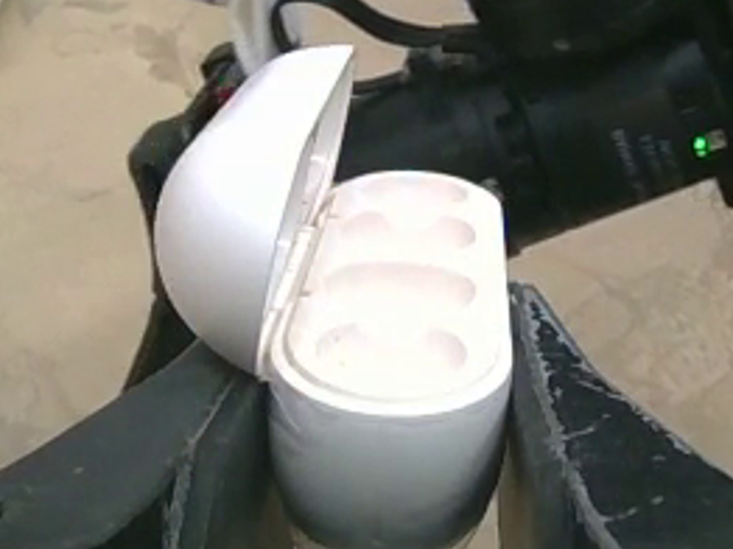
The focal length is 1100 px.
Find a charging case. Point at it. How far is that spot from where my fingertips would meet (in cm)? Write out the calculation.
Where the fingertips would meet: pixel (399, 310), depth ≈ 14.8 cm
Charging case: pixel (359, 289), depth ≈ 11.7 cm
Forward = object depth - fingertip depth = 11.7 - 14.8 = -3.1 cm
Right of the fingertips ≈ -0.3 cm
Down from the fingertips ≈ -0.7 cm
Distance = √(forward² + right² + down²) = √((-3.1)² + (-0.3)² + (-0.7)²) = 3.2 cm
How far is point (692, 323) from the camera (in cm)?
58.9
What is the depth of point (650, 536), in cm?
6.8
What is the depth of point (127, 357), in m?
0.418
